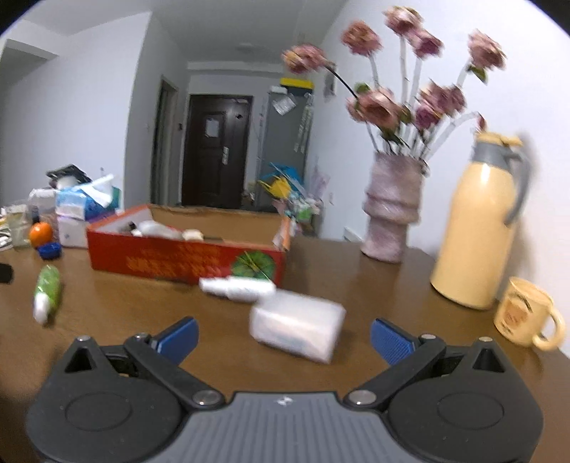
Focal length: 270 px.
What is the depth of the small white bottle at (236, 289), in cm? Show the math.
Physical size ~ 3.2 cm
Endpoints: (236, 301), (238, 276)
Size in the image = sqrt((238 - 236)**2 + (301 - 276)**2) = 25 px
Distance = focal length * physical size / size in the image = 270 * 3.2 / 25 = 34.6 cm
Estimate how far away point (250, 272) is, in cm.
35.6
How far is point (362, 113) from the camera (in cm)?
39.4
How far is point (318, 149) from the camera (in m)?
2.406
